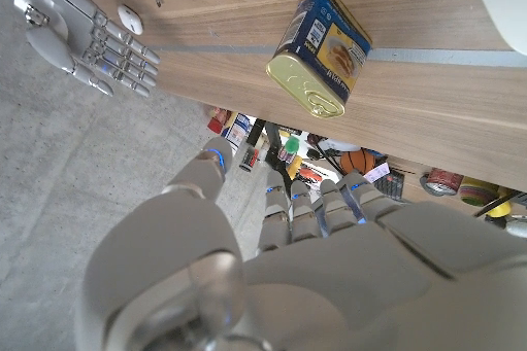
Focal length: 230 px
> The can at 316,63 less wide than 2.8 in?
no
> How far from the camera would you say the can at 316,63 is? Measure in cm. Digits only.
23.6
